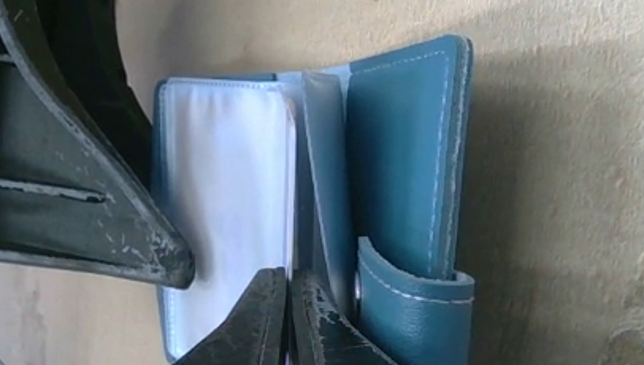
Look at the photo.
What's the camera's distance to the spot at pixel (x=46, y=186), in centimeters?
20.1
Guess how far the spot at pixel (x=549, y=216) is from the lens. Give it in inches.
5.3
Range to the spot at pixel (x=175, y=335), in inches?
7.6
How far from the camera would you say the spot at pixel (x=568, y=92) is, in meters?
0.131
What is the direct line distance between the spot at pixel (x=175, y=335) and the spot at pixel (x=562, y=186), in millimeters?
114
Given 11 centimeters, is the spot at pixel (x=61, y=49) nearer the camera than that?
no
